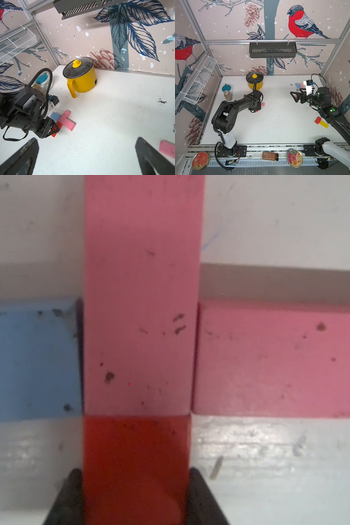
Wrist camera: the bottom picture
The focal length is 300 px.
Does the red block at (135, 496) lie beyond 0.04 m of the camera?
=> yes
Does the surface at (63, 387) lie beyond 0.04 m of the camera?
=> yes
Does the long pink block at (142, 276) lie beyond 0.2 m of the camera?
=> no
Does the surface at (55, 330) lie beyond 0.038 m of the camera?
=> yes
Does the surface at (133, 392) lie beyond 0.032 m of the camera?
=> yes
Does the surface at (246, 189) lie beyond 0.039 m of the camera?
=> yes
